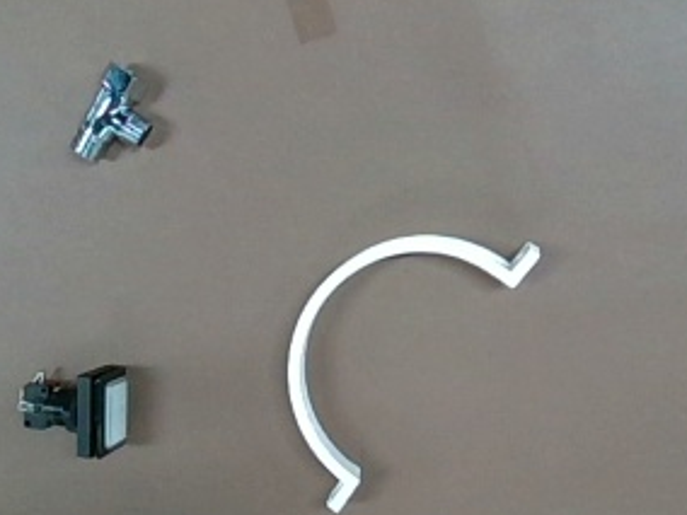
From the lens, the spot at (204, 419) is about 581mm away.
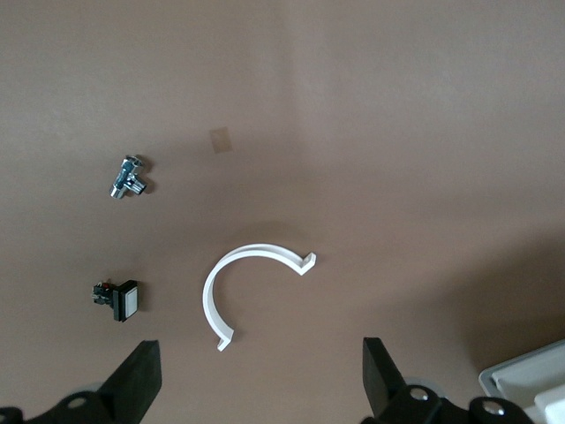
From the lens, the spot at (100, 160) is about 443mm away.
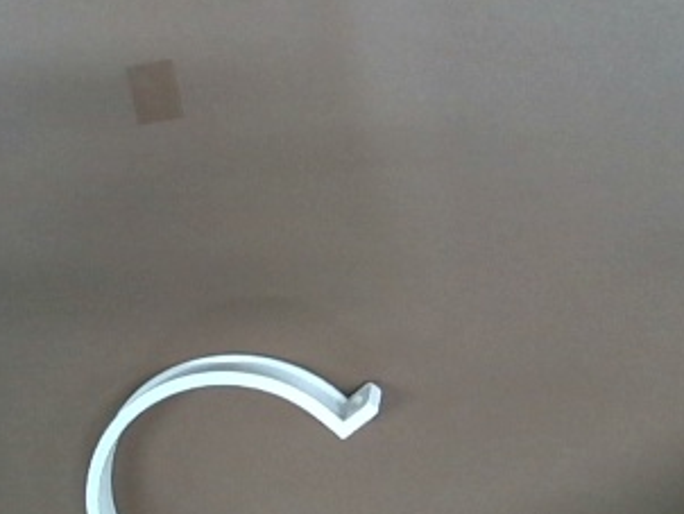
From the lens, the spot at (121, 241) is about 451mm away.
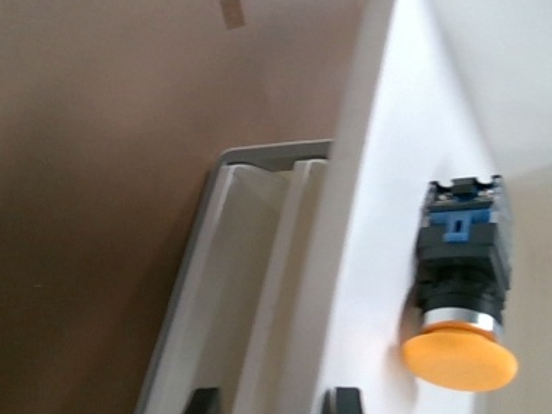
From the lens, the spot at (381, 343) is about 196mm away.
